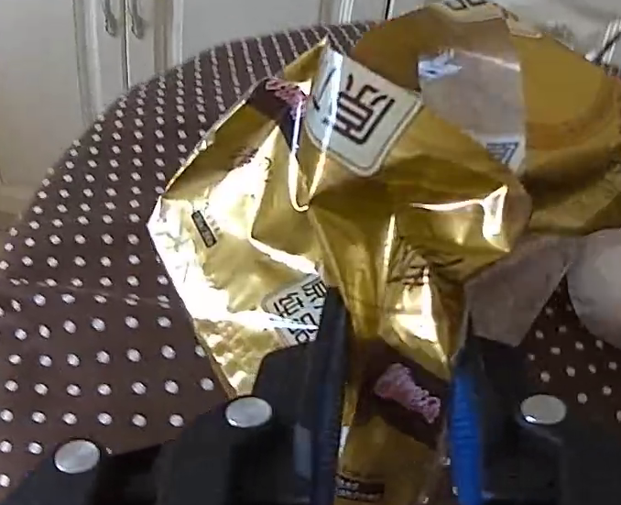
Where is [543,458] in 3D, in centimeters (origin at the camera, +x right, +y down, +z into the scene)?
(3.2, 3.1, 7.3)

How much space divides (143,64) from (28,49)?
231mm

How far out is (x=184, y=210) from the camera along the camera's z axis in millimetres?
136

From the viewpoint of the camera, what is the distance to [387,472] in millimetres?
112

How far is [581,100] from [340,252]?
2.47 inches

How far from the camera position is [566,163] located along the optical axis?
0.107 meters

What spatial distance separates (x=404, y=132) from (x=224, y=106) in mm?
241

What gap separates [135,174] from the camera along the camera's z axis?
27.4 centimetres

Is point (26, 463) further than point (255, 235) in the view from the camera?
Yes

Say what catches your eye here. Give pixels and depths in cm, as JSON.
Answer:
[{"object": "crumpled gold snack bag", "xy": [386, 191], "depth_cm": 10.5}, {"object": "round dotted table", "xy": [92, 337], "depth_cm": 19.9}]

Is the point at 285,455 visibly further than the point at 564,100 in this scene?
No

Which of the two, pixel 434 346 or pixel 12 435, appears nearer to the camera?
pixel 434 346

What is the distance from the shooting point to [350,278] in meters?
0.108

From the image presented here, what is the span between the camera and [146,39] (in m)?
0.816

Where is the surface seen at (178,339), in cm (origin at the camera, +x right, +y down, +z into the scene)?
(-4.9, 3.3, 20.3)

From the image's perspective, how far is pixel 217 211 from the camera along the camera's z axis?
130 mm

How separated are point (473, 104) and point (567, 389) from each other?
13.4 centimetres

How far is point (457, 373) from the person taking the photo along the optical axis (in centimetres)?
9.6
